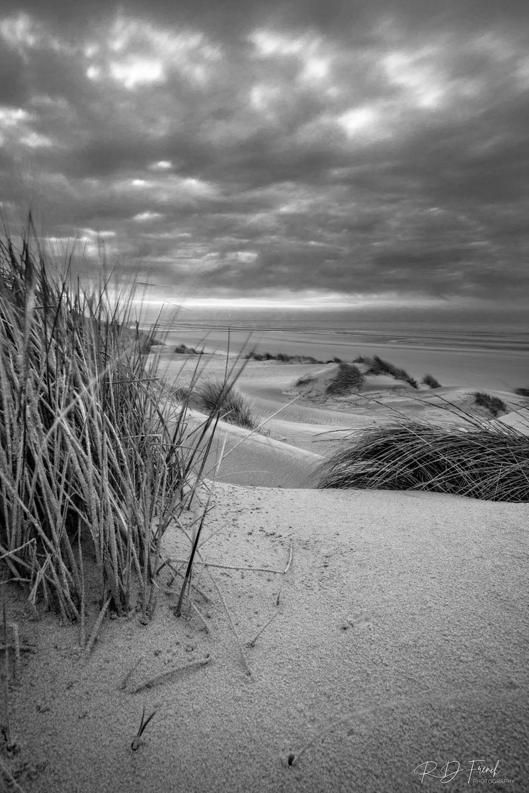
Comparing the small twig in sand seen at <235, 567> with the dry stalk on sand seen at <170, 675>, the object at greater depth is the small twig in sand.
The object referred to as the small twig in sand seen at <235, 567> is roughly 0.28 m long.
